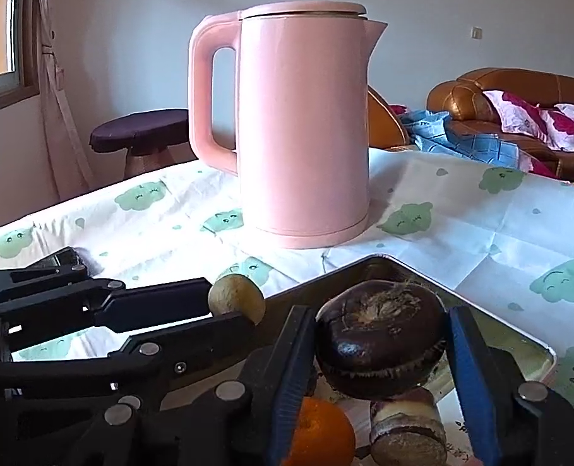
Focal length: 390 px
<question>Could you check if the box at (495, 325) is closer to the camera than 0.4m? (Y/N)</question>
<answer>Y</answer>
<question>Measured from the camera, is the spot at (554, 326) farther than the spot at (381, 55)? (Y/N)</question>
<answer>N</answer>
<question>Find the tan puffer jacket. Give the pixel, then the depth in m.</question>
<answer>The camera can't see the tan puffer jacket from here.</answer>
